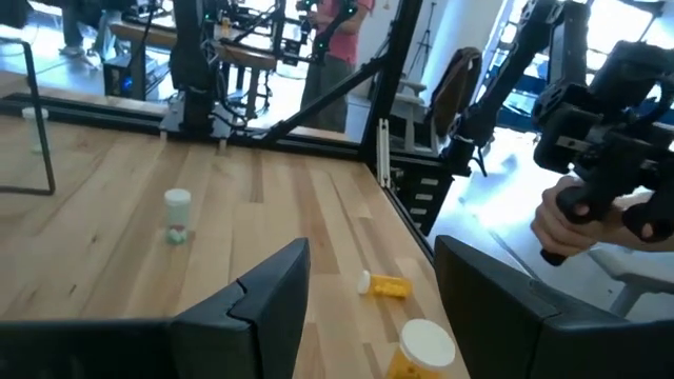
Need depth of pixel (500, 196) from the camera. 3.292 m
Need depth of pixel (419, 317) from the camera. 0.396 m
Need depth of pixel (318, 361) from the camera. 0.315 m
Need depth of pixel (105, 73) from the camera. 2.300 m
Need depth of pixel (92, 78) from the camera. 3.121 m
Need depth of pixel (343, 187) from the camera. 0.647 m
